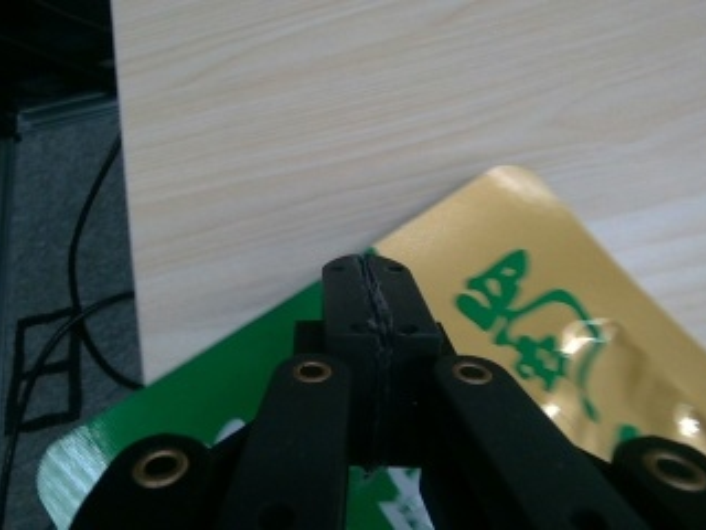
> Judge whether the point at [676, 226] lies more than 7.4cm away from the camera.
yes
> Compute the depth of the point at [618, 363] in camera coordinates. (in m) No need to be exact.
0.14m
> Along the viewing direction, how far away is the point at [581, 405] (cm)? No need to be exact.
13cm
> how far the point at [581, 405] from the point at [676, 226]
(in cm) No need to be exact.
7cm
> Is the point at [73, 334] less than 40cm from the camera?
no
